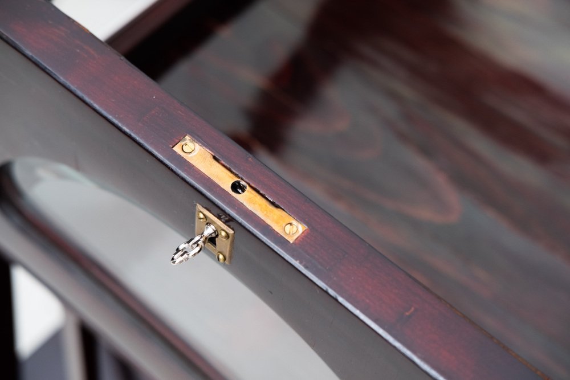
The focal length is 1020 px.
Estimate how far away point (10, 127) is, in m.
0.453
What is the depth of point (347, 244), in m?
0.356
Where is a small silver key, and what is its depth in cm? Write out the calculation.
Position in the image: (193, 245)
Edge pixels: (170, 263), (215, 227)
Apparent size = sqrt((215 - 170)**2 + (263 - 227)**2) = 58 px
Physical size ~ 2.1 cm
Distance from the camera = focal length * physical size / apparent size = 1020 * 2.1 / 58 = 36.9 cm
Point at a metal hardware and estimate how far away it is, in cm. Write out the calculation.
Position in the image: (239, 190)
Edge pixels: (179, 141), (298, 236)
Apparent size = sqrt((298 - 179)**2 + (236 - 141)**2) = 152 px
Physical size ~ 5.4 cm
Distance from the camera = focal length * physical size / apparent size = 1020 * 5.4 / 152 = 36.2 cm
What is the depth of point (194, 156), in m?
0.367
